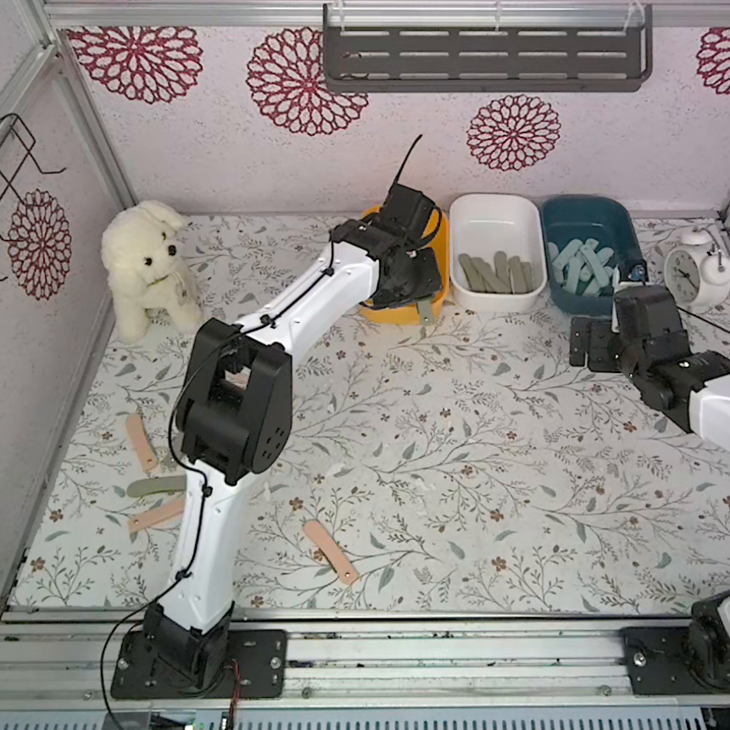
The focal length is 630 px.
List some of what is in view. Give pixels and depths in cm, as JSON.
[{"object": "white plush dog toy", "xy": [149, 283], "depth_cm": 96.6}]
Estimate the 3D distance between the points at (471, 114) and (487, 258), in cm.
26.0
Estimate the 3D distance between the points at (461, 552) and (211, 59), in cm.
83.8
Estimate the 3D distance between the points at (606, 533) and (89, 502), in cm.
71.8
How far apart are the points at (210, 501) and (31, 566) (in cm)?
42.3
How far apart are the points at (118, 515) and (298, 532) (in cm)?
25.2
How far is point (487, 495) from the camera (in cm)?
89.1
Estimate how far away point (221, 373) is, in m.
0.61
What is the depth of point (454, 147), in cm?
116.9
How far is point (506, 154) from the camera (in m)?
1.19
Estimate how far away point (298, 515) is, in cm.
87.4
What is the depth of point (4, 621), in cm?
81.7
